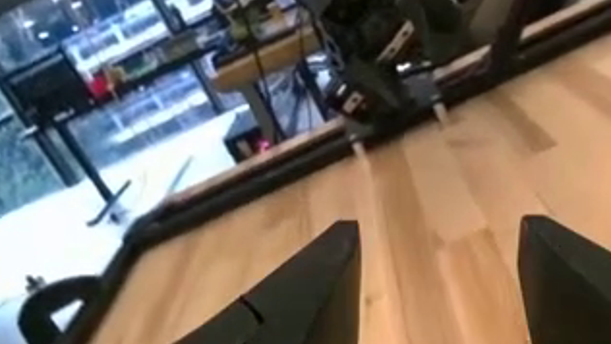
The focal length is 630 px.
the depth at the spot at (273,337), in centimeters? Around 6.7 centimeters
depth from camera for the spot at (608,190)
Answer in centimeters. Around 42.9 centimeters
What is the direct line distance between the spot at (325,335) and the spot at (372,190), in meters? Around 0.567 meters
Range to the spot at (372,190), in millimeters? Around 639 millimeters
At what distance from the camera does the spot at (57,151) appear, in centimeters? Around 486.8 centimeters
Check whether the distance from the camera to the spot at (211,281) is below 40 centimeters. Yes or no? No
